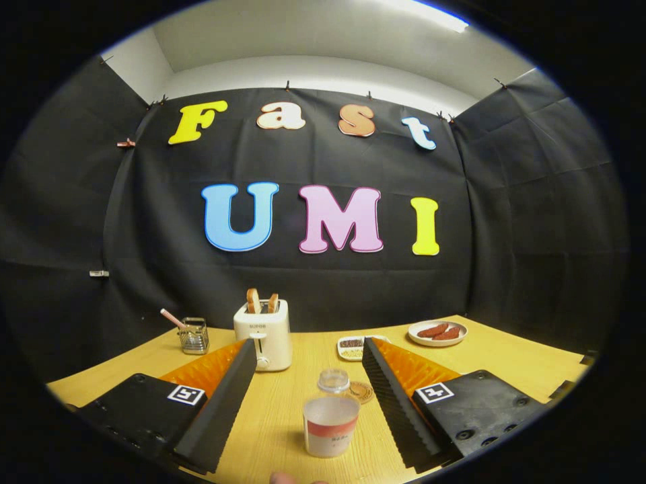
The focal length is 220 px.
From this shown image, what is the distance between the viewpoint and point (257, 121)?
0.834 metres

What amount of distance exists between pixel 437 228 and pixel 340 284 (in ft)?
1.865

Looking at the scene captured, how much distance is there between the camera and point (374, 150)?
943mm

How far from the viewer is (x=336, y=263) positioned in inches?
32.13

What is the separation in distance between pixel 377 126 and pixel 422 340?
1114 millimetres

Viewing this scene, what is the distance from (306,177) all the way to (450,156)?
0.935 m

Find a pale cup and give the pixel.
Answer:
(332, 424)

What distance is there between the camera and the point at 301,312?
2.504ft

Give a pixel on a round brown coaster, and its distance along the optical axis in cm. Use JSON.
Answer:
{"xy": [362, 391], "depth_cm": 29.4}

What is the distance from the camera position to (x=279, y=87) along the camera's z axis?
35.48 inches

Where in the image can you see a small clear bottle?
(334, 379)

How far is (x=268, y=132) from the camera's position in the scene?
0.836 meters

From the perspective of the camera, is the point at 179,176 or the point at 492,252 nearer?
the point at 179,176

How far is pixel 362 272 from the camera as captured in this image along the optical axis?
2.741ft

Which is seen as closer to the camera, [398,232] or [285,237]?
[285,237]

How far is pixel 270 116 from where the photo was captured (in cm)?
85.5

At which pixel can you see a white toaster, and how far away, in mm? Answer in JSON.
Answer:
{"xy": [262, 334], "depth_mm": 392}

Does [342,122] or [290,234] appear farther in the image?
[342,122]

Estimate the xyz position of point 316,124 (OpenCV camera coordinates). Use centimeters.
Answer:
(-2.3, -63.6, 89.7)

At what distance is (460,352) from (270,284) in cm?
66.8

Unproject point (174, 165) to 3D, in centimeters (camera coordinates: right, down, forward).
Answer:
(-61.8, -38.3, 72.3)

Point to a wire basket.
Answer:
(194, 335)

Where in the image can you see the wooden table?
(503, 364)
